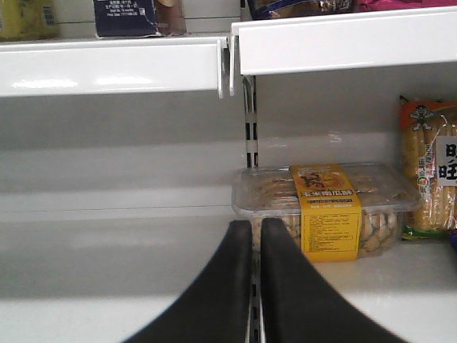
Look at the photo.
| the yellow label seen at column 322, row 211 side relative to gripper (left/right) | right |
| the yellow label seen at column 322, row 211 depth along approach from the fingertips | 0.316 m |
